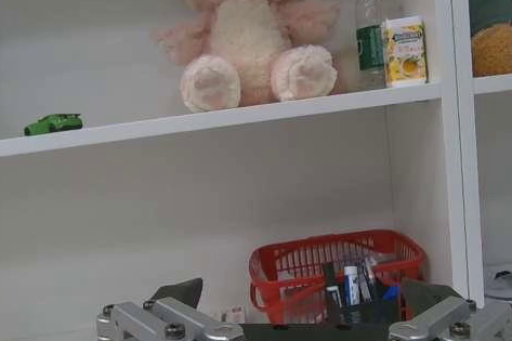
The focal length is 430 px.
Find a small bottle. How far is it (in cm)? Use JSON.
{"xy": [371, 15], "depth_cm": 55.6}
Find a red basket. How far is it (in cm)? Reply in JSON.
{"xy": [294, 299], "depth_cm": 56.7}
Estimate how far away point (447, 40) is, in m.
0.471
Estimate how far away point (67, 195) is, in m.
0.725
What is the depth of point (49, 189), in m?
0.723
